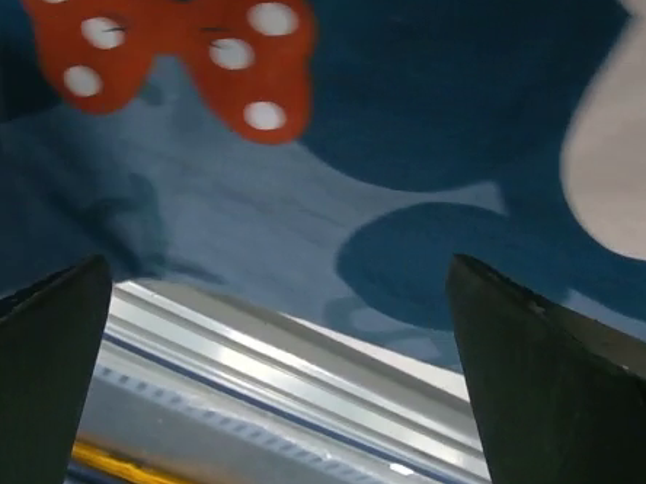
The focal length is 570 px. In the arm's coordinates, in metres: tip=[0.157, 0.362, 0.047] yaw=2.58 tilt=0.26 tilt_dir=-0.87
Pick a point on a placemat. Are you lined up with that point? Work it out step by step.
Placemat: pixel (306, 179)
Where the gripper would land: (303, 180)
Offset right in the picture ≈ 0.001 m
Offset up in the picture ≈ 0.001 m
Picture right, in the arm's axes = (cos(yaw), sin(yaw)) = (cos(2.58), sin(2.58)) = (-0.846, 0.533)
Picture up, in the arm's axes = (-sin(yaw), cos(yaw)) = (-0.533, -0.846)
Move = offset right × picture right + offset up × picture up = 0.001 × (-0.846, 0.533) + 0.001 × (-0.533, -0.846) = (-0.001, 0.000) m
Goal = tip + move = (0.157, 0.362) + (-0.001, 0.000) = (0.156, 0.362) m
Distance to move = √((-0.001)² + 0.000²) = 0.001 m
Lined up (within 0.02 m)? 0.001 < 0.02, so yes
